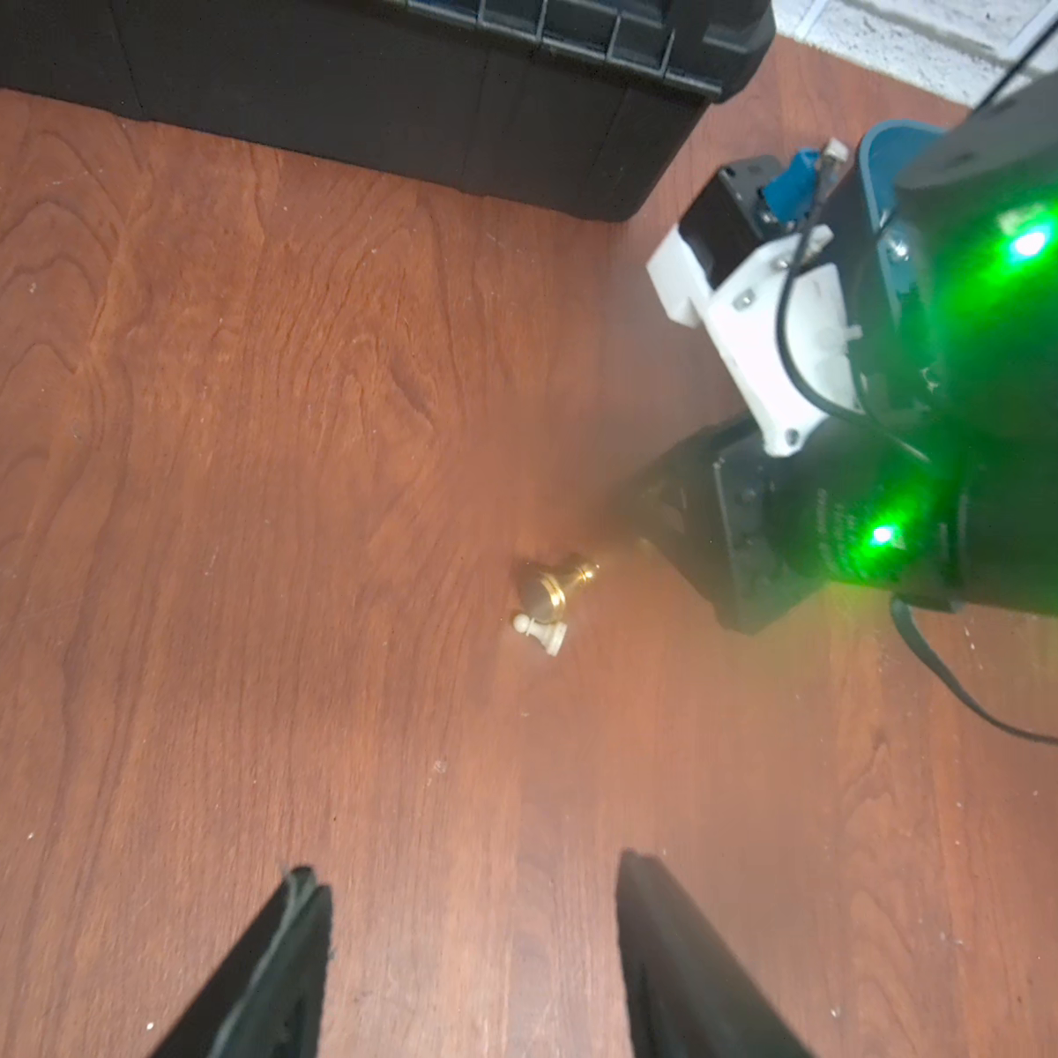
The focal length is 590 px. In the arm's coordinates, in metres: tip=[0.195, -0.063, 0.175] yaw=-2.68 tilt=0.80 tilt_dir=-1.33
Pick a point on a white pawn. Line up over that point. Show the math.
White pawn: at (548, 633)
Spot straight below the gripper: (394, 784)
Error right in the image ~ 0.069 m
Error up in the image ~ 0.063 m
Image right, in the arm's axes = (cos(yaw), sin(yaw)) = (cos(-2.68), sin(-2.68)) = (-0.895, -0.445)
Image up, in the arm's axes = (-sin(yaw), cos(yaw)) = (0.445, -0.895)
Move = error right * image right + error up * image up = 0.069 * (-0.895, -0.445) + 0.063 * (0.445, -0.895) = (-0.034, -0.087) m
New position = tip + move = (0.195, -0.063) + (-0.034, -0.087) = (0.161, -0.150) m
Length of the move = sqrt((-0.034)**2 + (-0.087)**2) = 0.093 m
Lined up before moving (within 0.02 m)? 0.093 >= 0.02, so no
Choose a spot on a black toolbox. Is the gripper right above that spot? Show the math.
Black toolbox: at (531, 100)
Spot straight below the gripper: (394, 784)
Error right in the image ~ 0.049 m
Error up in the image ~ 0.305 m
Image right, in the arm's axes = (cos(yaw), sin(yaw)) = (cos(-2.68), sin(-2.68)) = (-0.895, -0.445)
Image up, in the arm's axes = (-sin(yaw), cos(yaw)) = (0.445, -0.895)
Move = error right * image right + error up * image up = 0.049 * (-0.895, -0.445) + 0.305 * (0.445, -0.895) = (0.092, -0.295) m
New position = tip + move = (0.195, -0.063) + (0.092, -0.295) = (0.287, -0.358) m
Length of the move = sqrt(0.092**2 + (-0.295)**2) = 0.309 m
Lined up (within 0.02 m)? 0.309 >= 0.02, so no
